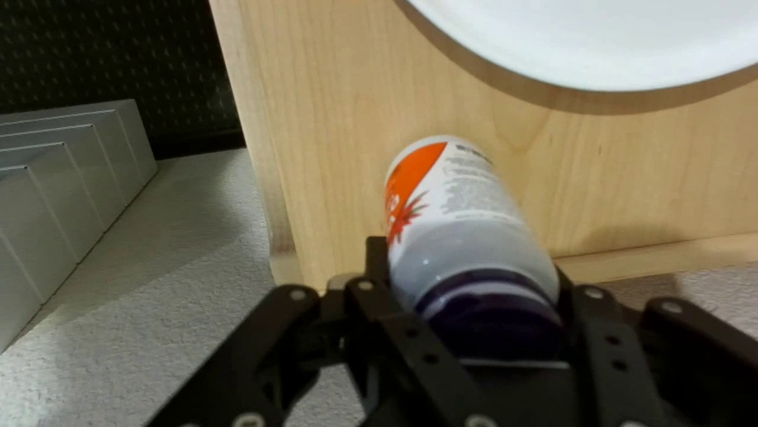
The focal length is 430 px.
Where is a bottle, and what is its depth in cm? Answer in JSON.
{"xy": [456, 201], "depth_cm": 14.4}
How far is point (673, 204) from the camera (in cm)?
22.2
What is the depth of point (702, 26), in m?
0.163
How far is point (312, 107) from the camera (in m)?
0.182
